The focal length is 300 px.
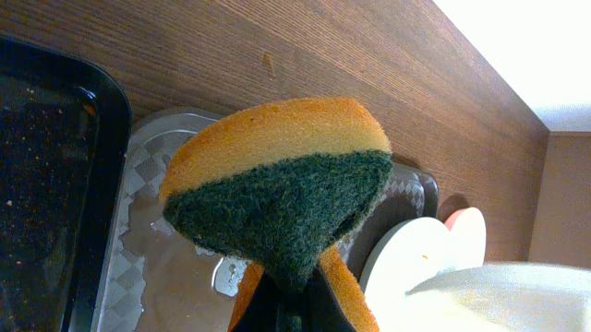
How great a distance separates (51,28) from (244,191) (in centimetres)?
16.7

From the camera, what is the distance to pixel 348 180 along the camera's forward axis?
74 mm

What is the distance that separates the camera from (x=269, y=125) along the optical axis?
0.247ft

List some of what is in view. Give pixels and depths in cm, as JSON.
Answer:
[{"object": "yellow-green sponge", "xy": [277, 184], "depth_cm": 7.0}]

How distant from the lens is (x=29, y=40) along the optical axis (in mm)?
153

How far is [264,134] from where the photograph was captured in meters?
0.074

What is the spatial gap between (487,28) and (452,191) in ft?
0.820

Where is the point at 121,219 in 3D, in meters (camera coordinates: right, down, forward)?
(-0.110, 0.033, 0.186)

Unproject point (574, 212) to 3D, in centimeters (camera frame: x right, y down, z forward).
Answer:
(78.2, 12.9, 83.5)

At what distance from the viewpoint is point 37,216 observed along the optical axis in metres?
0.159

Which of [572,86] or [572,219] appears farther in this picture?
[572,219]

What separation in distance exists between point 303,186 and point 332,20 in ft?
0.851

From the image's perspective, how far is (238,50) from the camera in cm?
22.7

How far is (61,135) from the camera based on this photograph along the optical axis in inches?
6.39

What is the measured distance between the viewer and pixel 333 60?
0.290 m

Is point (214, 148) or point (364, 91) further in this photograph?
point (364, 91)

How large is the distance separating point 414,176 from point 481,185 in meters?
0.266

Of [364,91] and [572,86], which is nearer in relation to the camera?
[364,91]
